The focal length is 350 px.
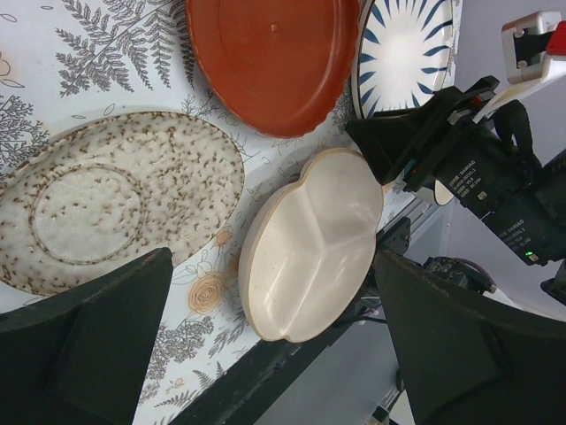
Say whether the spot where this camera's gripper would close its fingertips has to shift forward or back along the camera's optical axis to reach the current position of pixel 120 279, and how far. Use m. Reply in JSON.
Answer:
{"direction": "back", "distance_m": 0.044}

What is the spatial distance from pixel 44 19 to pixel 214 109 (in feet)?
0.370

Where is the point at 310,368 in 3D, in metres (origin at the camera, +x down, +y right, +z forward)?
(0.220, 0.050, 0.497)

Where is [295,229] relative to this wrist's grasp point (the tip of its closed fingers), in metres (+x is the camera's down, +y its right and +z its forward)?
(-0.005, 0.020, 0.187)

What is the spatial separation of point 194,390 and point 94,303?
29.6cm

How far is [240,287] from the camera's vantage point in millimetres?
301

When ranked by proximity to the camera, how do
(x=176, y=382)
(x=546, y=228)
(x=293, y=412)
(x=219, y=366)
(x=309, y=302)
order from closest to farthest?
(x=546, y=228)
(x=176, y=382)
(x=219, y=366)
(x=309, y=302)
(x=293, y=412)

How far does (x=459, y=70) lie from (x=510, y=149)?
372 mm

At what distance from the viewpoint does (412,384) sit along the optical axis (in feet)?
0.360

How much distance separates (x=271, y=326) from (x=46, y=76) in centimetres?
27.2

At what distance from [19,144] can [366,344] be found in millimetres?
588

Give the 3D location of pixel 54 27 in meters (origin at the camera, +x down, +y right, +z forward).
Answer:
(-0.098, -0.116, 0.179)

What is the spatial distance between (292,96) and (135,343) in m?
0.249

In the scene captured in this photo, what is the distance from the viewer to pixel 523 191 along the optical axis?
0.249 m

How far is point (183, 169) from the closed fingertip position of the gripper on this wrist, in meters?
0.131

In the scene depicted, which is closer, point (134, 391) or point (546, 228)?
point (134, 391)

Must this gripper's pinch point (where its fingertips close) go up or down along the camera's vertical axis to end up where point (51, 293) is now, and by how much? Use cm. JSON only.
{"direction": "down", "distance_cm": 2.8}

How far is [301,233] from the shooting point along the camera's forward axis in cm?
33.9

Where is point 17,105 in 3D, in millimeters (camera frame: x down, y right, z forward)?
(-57, -135, 178)

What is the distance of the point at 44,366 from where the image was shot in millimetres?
69

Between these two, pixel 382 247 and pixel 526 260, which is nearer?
pixel 526 260

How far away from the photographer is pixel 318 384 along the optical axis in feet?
1.747

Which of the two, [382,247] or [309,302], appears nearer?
[309,302]

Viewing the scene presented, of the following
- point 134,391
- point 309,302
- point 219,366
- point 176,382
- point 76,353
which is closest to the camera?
point 76,353

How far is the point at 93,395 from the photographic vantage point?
0.287 feet

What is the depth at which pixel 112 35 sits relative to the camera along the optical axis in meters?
0.199

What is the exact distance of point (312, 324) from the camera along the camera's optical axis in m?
0.390
